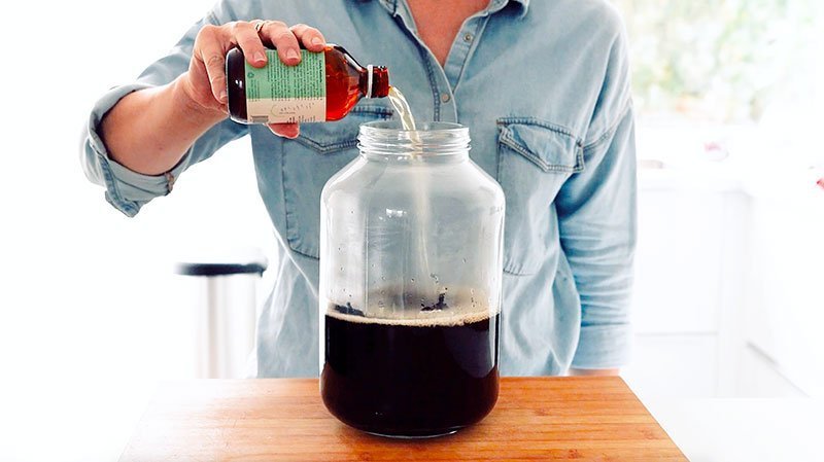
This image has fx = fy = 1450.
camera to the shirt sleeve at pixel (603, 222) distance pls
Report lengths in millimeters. The camera is 1620 mm from the shirt sleeve at pixel (603, 222).
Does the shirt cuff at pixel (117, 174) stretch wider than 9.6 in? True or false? False
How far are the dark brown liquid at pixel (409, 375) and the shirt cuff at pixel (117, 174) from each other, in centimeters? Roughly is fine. ~43 cm
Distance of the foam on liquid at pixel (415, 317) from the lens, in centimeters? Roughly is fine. The camera is 115 cm from the foam on liquid at pixel (415, 317).
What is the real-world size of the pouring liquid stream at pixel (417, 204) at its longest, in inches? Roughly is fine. Probably 7 in.
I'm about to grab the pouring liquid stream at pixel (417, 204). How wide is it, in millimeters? Approximately 12 mm.
